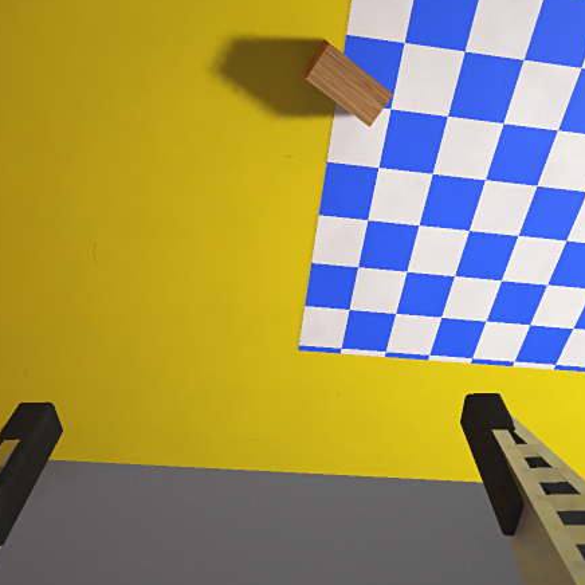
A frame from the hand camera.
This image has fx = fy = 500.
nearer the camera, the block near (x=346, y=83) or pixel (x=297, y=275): the block near (x=346, y=83)
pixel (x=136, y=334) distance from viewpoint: 20.1 inches
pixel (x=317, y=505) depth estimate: 68.4 inches
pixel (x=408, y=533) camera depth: 72.2 inches
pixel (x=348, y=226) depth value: 18.0 inches
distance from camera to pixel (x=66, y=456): 23.3 inches
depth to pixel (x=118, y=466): 63.3 inches
